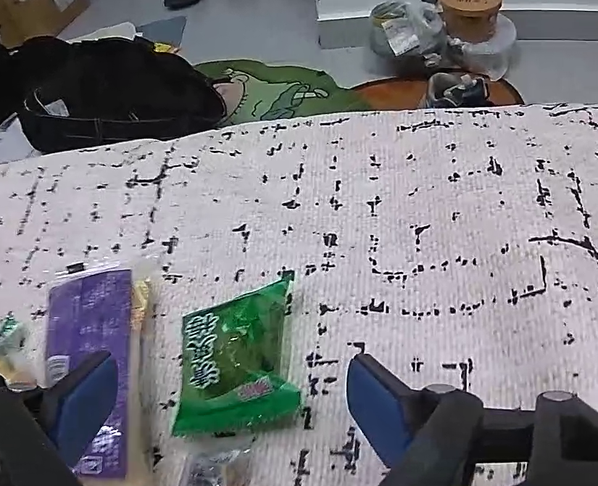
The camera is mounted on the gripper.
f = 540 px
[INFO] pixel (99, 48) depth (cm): 98.9
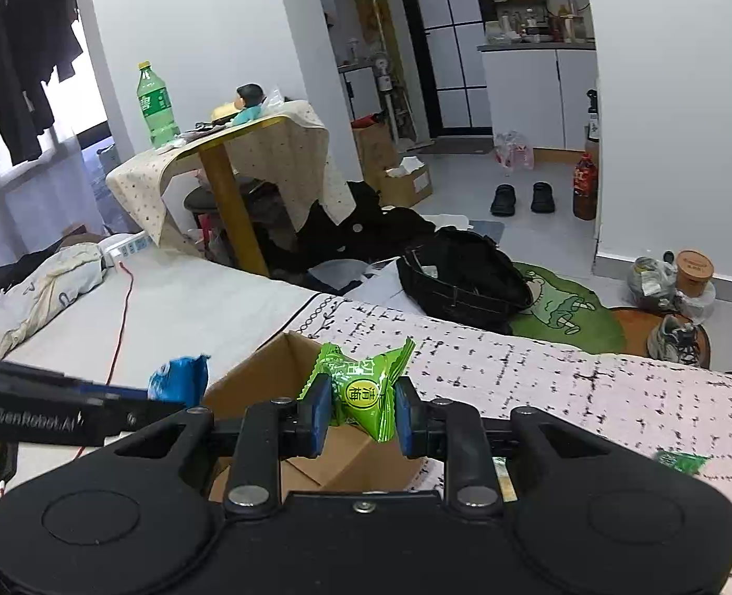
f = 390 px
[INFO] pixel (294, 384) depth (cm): 39.3
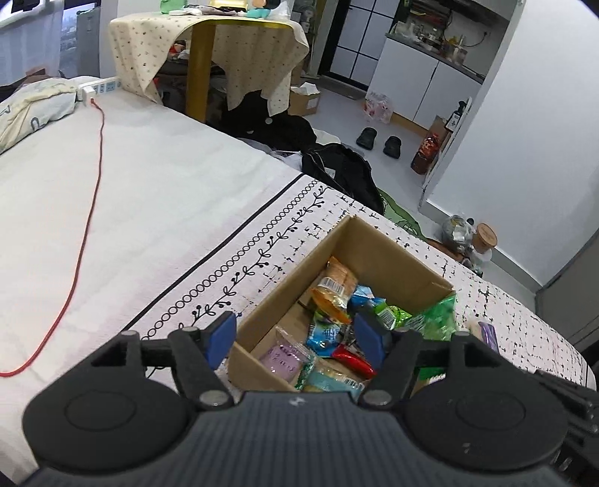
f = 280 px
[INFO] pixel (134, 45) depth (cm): 42.4
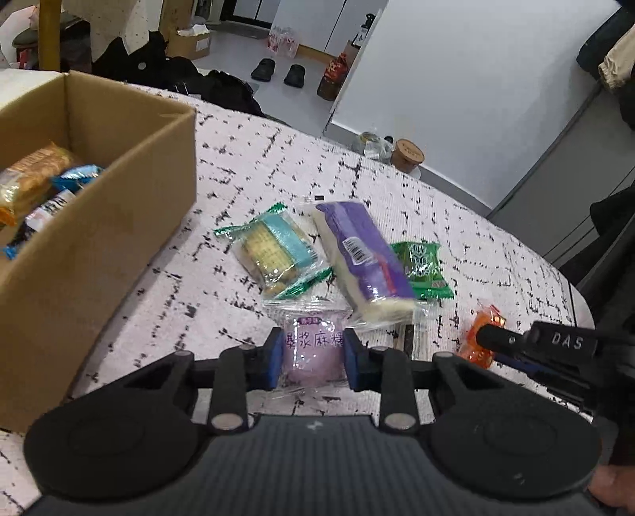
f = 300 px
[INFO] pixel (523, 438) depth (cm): 4.4
